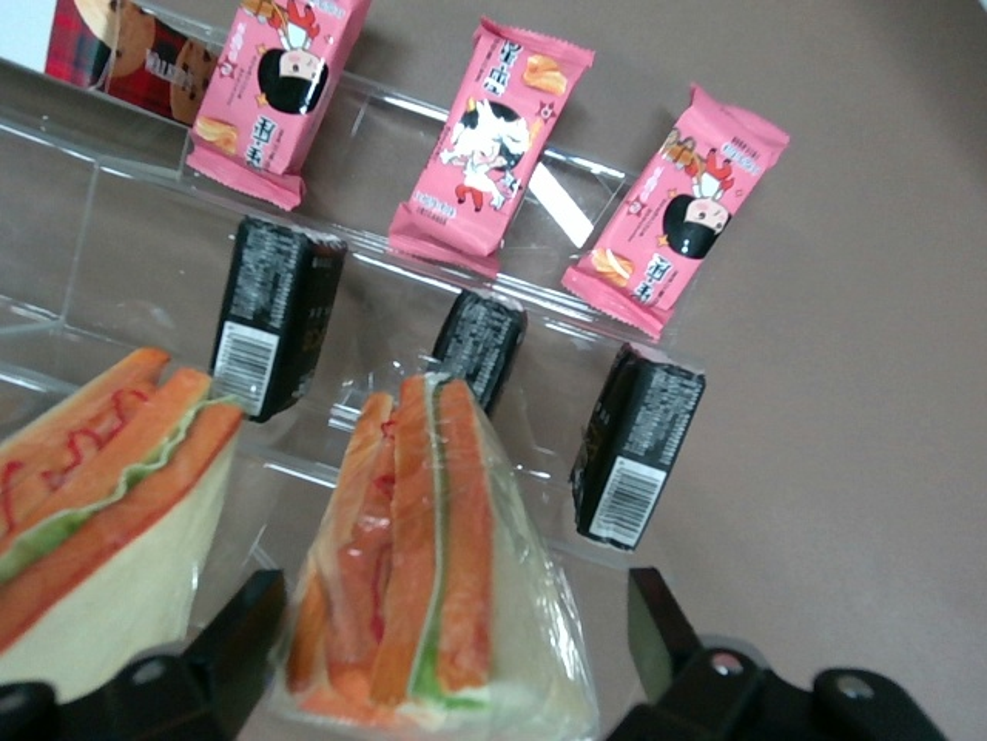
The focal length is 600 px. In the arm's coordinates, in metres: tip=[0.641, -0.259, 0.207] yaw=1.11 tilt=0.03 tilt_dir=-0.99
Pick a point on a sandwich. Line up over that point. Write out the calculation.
Sandwich: at (418, 573)
Spot straight below the gripper: (463, 575)
Error right in the picture ~ -0.008 m
Error up in the picture ~ 0.011 m
Picture right, in the arm's axes = (cos(yaw), sin(yaw)) = (cos(1.11), sin(1.11)) = (0.445, 0.896)
Picture up, in the arm's axes = (-sin(yaw), cos(yaw)) = (-0.896, 0.445)
Move = error right * picture right + error up * picture up = -0.008 * (0.445, 0.896) + 0.011 * (-0.896, 0.445) = (-0.013, -0.002) m
Goal = tip + move = (0.641, -0.259) + (-0.013, -0.002) = (0.628, -0.261) m
Distance to move = sqrt((-0.013)**2 + (-0.002)**2) = 0.013 m
Lined up already (within 0.02 m)? 0.013 < 0.02, so yes
